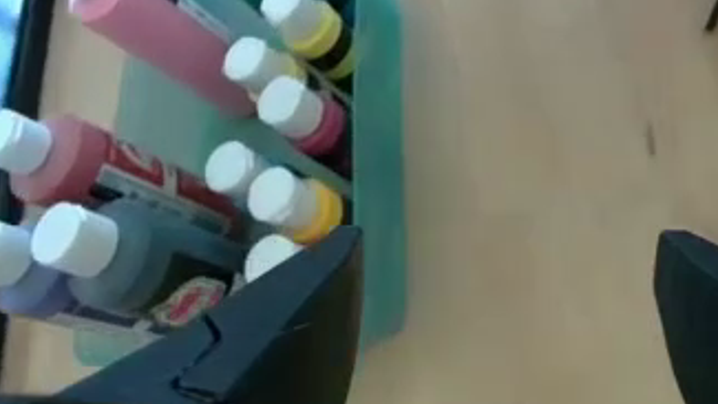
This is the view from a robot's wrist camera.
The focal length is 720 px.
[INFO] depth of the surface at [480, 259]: 39.0 cm
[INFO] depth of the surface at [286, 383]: 7.5 cm
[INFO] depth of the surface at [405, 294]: 40.4 cm
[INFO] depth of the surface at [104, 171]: 38.9 cm
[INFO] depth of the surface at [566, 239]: 36.9 cm
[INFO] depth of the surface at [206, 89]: 48.1 cm
